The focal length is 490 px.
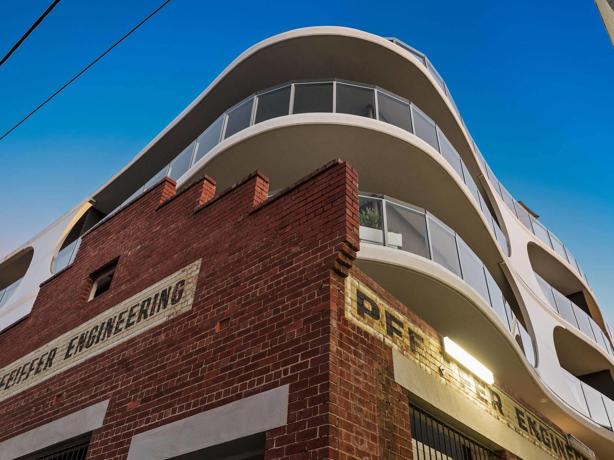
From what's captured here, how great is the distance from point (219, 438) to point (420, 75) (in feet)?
36.5

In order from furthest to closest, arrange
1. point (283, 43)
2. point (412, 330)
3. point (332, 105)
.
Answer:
point (283, 43) > point (332, 105) > point (412, 330)

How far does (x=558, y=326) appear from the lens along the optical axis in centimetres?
1770

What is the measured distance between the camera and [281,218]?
270 inches

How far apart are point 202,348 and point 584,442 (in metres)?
12.5

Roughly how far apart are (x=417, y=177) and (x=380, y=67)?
3.87 metres

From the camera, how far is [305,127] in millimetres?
10010

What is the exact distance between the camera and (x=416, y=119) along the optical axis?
36.3 ft

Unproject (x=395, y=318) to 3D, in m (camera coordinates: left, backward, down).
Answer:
(-1.24, -6.81, 1.23)

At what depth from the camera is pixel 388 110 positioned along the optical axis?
10730 millimetres

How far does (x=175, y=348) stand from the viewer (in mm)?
6951

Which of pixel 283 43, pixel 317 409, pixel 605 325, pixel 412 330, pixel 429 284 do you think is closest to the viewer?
pixel 317 409

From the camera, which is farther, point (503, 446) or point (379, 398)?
point (503, 446)

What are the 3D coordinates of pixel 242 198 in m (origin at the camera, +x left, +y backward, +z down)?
(1.01, -7.66, -0.49)

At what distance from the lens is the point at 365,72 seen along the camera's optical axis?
43.6ft

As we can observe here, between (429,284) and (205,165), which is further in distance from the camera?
(205,165)

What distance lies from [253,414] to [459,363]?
3.90 metres

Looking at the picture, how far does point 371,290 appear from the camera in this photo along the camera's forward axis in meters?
6.53

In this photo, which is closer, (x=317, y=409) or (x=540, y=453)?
(x=317, y=409)

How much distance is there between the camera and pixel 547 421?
10.7 m

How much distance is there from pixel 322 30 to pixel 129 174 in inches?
355

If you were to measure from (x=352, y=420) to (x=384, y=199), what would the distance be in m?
4.31

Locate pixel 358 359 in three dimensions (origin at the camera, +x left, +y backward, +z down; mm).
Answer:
(-598, -5618, 1493)
